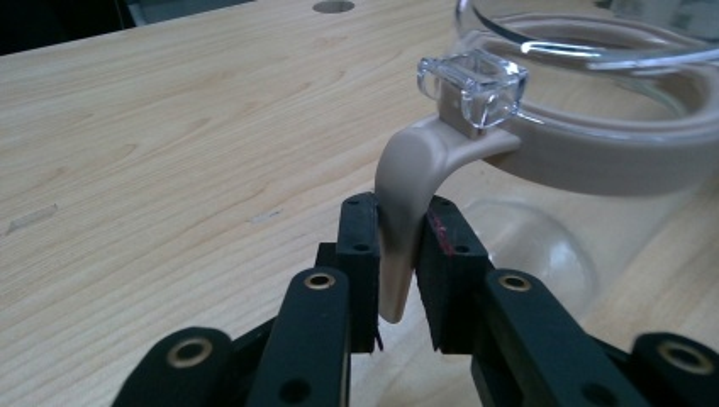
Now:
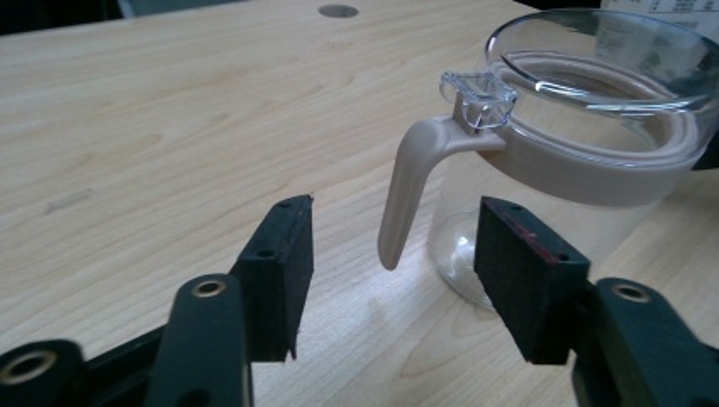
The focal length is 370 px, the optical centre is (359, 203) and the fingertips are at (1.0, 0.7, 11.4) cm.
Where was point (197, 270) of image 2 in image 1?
[156, 289]
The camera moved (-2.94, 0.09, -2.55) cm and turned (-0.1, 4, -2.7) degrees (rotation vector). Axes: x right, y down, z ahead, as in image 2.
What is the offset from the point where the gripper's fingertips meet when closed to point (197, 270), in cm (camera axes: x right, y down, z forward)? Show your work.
In image 1: (156, 289)
Lens distortion: small
Corrected for the turn = (156, 289) rotated by (0.1, -4, 2.7) degrees = (117, 281)
Parallax in x = 117 - 197 = -80 px
Pixels from centre = 117 - 359 = -242 px
Depth = (focal length * move right - pixels from centre * move ahead) / parallax = (370 * (-2.94) - (-242) * (-2.55)) / (-80) = (-1087.8 - 617.1) / (-80) = -1704.9 / (-80) = 21.3 cm
Right of the camera = (x - centre x) * depth / focal length = (197 - 359) * 21.3 / 370 = -9.3 cm
Down from the camera = (y - centre y) * depth / focal length = (270 - 203) * 21.3 / 370 = 3.9 cm
From the fingertips = (right, down, depth) - fingertips = (-9.3, 3.9, 21.3) - (1.0, 0.7, 11.4) = (-10.3, 3.2, 9.9) cm
Between the fingers? no
